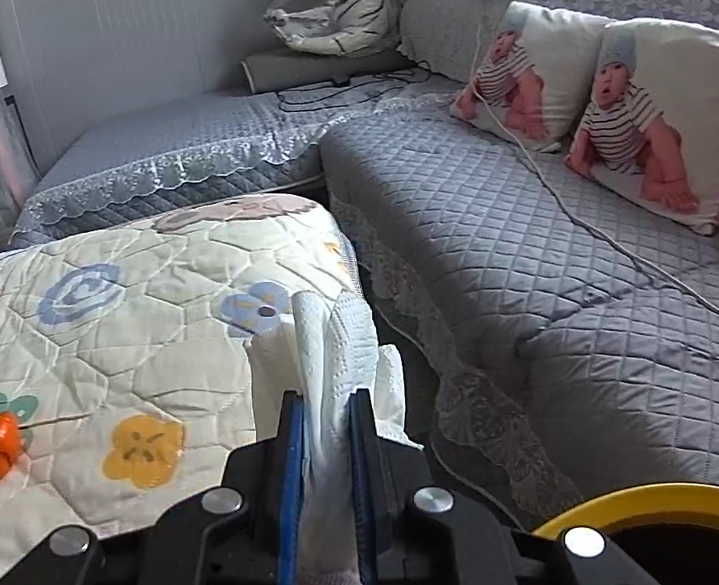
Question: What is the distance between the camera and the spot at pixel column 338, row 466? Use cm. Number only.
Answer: 11.3

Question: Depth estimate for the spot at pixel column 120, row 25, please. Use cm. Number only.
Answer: 182.3

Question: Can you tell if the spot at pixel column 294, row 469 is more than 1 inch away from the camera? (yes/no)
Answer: Yes.

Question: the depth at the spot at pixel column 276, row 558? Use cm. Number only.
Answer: 6.8

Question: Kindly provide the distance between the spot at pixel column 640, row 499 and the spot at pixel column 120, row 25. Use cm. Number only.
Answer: 241.8

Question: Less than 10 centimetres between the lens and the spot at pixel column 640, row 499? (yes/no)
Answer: No.

